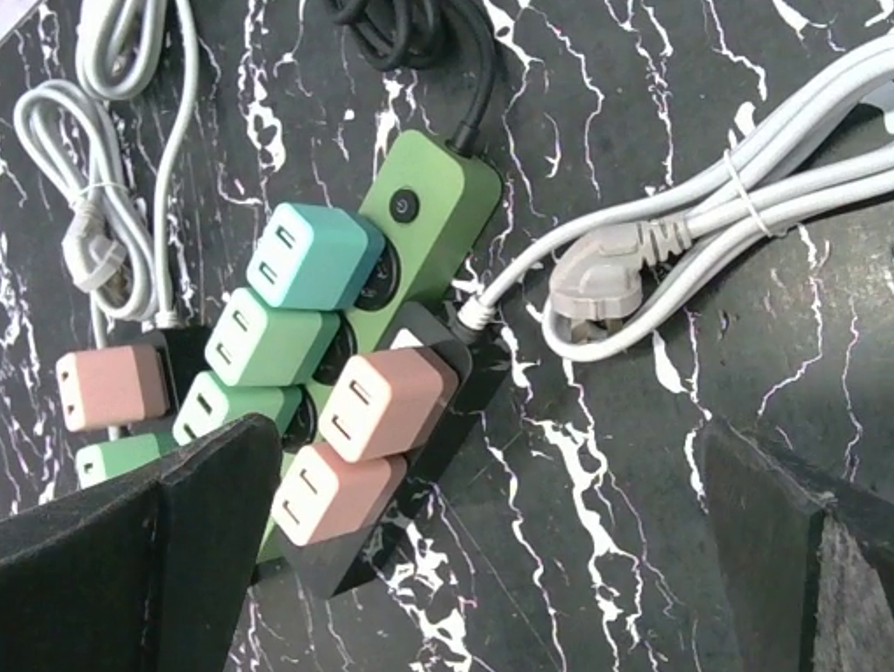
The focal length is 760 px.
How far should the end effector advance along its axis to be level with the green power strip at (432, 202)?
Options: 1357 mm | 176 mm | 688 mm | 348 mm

176 mm

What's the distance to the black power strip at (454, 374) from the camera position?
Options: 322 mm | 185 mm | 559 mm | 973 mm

322 mm

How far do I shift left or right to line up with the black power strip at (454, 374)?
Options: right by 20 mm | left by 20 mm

left by 20 mm

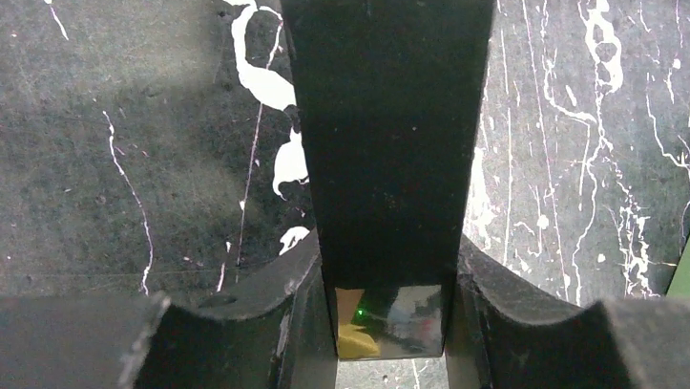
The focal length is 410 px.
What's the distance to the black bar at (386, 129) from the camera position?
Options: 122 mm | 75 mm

75 mm

